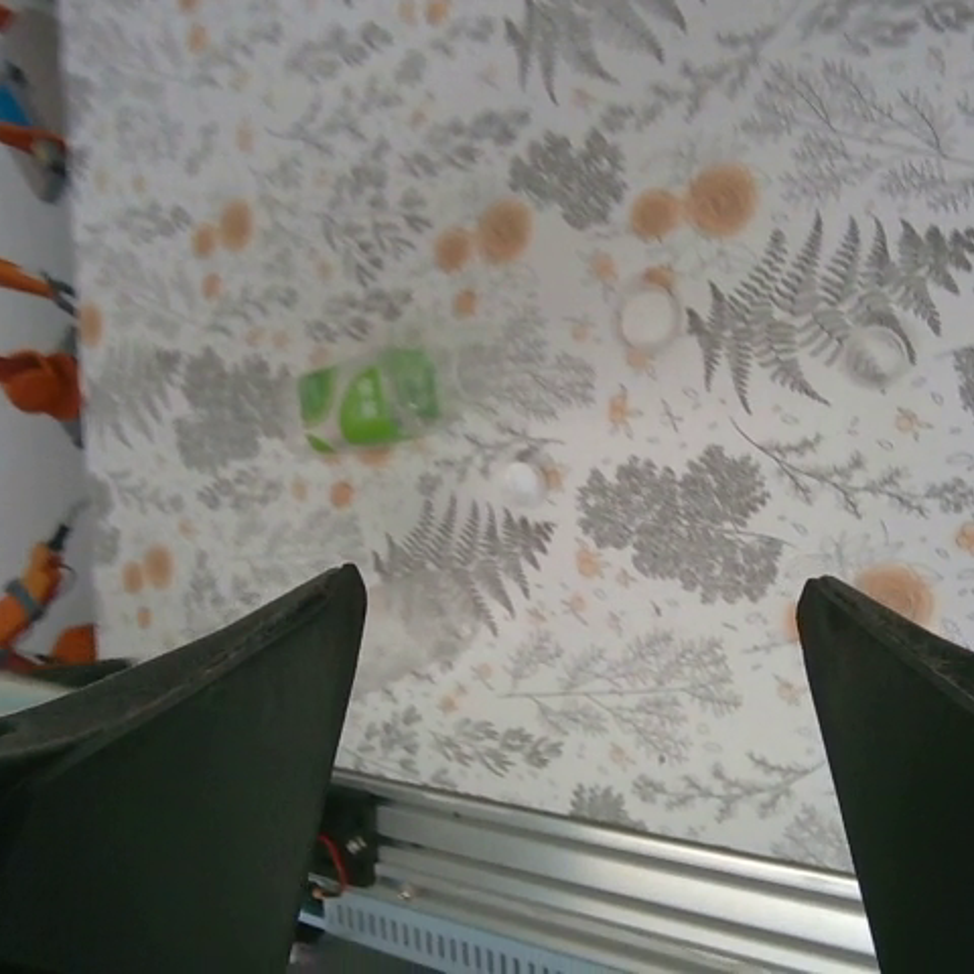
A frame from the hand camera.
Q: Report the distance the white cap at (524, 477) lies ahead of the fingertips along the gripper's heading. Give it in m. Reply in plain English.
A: Ignoring sideways offset, the white cap at (524, 477) is ahead of the fingertips along the approach axis by 0.254 metres.
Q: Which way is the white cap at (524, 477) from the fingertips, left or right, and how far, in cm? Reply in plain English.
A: The lateral offset of the white cap at (524, 477) from the gripper fingertips is 4.1 centimetres to the left.
